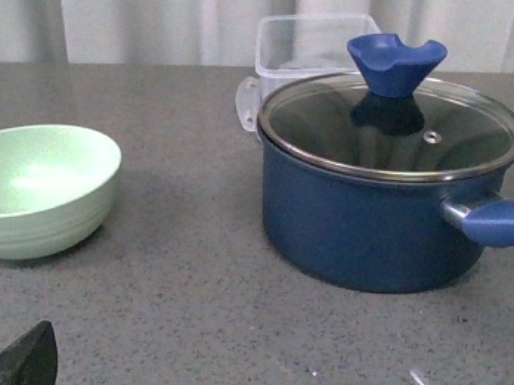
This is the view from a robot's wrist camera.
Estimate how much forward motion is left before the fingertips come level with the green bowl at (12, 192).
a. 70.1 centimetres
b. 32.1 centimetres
b
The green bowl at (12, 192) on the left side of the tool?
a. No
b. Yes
b
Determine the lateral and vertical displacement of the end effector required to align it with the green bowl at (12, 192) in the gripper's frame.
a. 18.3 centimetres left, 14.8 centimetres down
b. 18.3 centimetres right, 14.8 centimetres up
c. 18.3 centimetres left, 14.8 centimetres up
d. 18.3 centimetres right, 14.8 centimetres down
a
